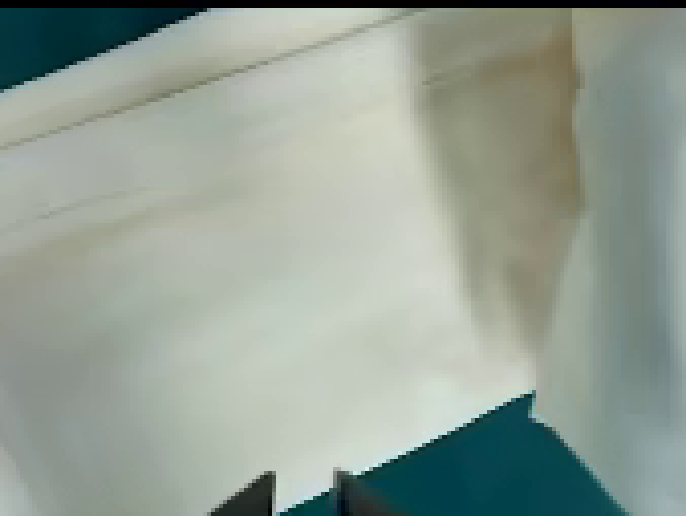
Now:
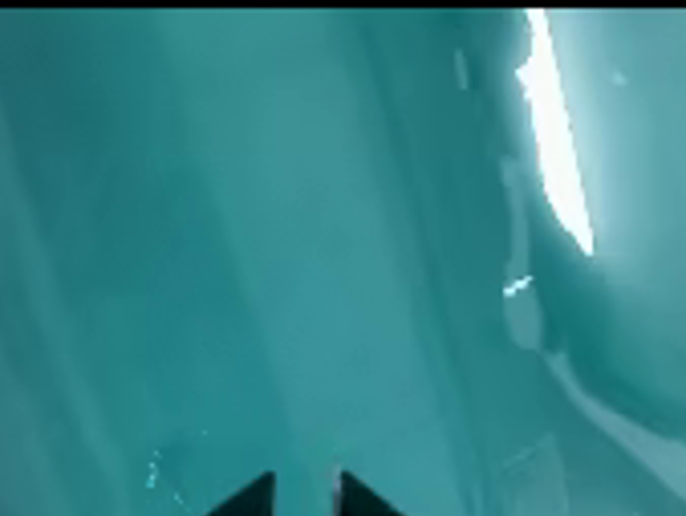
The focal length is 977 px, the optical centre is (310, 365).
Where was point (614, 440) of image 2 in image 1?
out of view
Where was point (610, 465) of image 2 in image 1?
out of view
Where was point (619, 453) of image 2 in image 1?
out of view
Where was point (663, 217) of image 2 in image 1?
out of view
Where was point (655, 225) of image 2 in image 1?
out of view
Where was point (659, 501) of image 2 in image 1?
out of view
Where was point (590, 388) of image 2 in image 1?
out of view
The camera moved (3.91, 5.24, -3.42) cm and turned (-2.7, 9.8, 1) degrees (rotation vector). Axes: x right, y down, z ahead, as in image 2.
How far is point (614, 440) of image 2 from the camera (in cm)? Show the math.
In image 1: out of view, so can't triangulate
Depth by eye ≈ 58.0 cm
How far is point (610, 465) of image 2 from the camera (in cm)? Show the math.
In image 1: out of view, so can't triangulate
Depth by eye ≈ 58.1 cm
